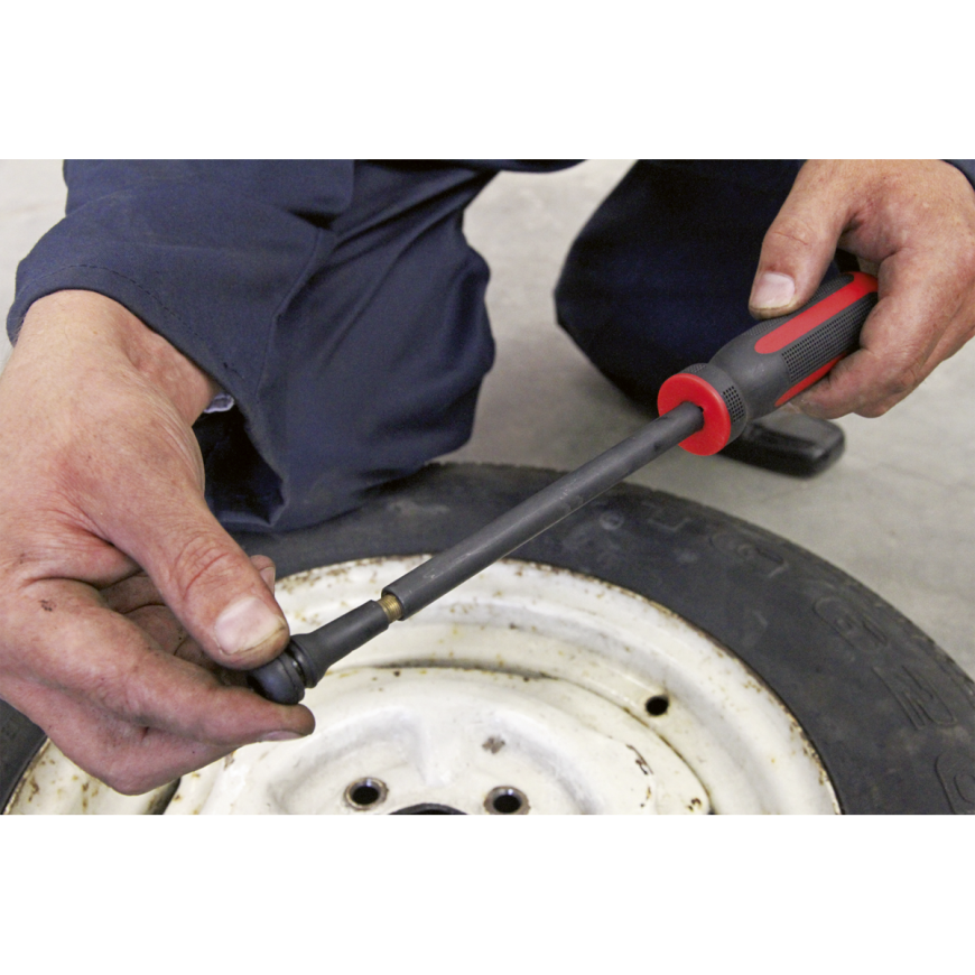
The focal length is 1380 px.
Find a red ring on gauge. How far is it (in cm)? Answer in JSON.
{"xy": [707, 406], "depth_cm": 52.3}
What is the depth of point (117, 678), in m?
0.45
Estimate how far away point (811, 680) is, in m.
0.55
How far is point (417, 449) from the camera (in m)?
0.67
